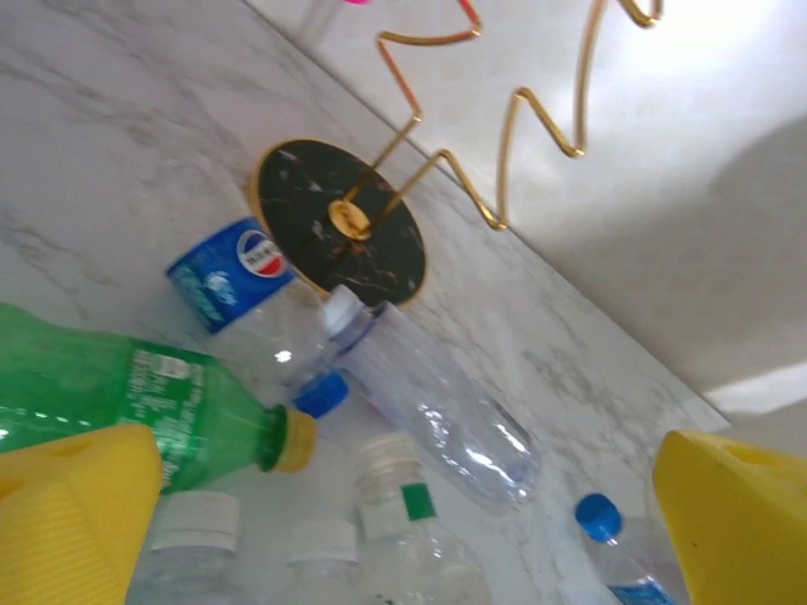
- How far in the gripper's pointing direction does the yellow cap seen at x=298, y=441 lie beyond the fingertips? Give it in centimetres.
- 10.2 centimetres
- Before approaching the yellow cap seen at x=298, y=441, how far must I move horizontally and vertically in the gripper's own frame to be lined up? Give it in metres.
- left: 0.052 metres, down: 0.102 metres
